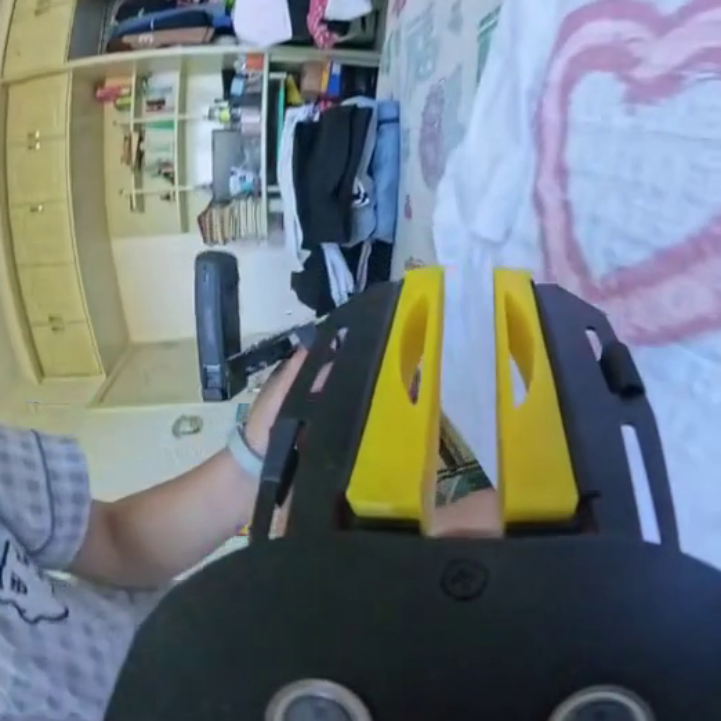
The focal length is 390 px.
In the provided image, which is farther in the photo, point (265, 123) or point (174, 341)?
point (174, 341)

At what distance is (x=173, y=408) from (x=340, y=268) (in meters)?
2.024

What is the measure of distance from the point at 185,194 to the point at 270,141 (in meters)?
0.816

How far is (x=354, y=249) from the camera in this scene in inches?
29.24

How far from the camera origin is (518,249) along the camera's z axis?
0.292m

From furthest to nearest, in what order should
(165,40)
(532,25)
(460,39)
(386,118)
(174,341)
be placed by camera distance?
1. (174,341)
2. (165,40)
3. (386,118)
4. (460,39)
5. (532,25)

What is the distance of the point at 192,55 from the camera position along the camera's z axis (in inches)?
72.34

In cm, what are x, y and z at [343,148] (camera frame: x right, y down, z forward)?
(-4.3, -35.2, 60.1)

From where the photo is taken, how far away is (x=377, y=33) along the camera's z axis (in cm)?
185.1

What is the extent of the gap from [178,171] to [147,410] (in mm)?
1572

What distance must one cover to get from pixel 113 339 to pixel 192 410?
1099mm

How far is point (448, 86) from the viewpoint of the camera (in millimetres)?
415

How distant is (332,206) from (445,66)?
0.302m

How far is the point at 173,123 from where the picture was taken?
2264 mm

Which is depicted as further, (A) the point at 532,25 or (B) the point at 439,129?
(B) the point at 439,129

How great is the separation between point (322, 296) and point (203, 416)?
5.720 feet

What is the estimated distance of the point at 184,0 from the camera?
167.4cm

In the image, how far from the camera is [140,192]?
247.7 centimetres

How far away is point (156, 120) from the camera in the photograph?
7.318 feet

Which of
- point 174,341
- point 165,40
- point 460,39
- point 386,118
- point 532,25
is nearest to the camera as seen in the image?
point 532,25

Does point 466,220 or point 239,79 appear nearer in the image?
point 466,220

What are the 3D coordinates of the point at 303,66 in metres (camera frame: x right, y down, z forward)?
(-0.446, -1.700, 1.926)

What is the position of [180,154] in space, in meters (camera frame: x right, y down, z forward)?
(-1.335, -1.332, 2.380)
